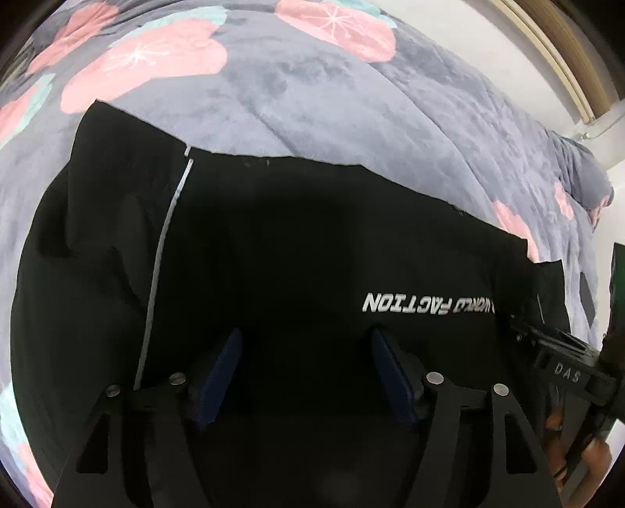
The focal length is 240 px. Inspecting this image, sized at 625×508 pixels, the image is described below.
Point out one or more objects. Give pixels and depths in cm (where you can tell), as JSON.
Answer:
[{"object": "white wall", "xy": [488, 50]}, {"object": "black garment", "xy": [293, 241]}, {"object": "grey plush floral blanket", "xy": [312, 98], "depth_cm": 20.2}]

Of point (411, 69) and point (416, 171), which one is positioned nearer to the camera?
point (416, 171)

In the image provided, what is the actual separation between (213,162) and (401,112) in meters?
0.225

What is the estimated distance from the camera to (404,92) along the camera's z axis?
247 millimetres

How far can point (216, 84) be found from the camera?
0.179 meters

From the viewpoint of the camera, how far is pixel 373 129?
21.3 cm

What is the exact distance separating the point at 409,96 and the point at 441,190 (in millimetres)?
150

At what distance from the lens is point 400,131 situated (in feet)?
0.734

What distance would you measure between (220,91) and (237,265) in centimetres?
17.8

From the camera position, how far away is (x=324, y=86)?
0.210 metres

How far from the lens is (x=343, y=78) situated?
22.1 centimetres

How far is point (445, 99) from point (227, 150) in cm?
34.6

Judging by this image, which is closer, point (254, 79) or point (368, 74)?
point (254, 79)

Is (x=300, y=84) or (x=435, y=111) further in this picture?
(x=435, y=111)

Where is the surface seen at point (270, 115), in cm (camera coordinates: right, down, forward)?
(-3.4, -13.4, 18.7)

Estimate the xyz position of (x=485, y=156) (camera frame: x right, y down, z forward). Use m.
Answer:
(0.273, -0.165, 0.269)

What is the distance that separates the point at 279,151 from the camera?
0.182m

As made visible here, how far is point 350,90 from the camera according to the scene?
219mm
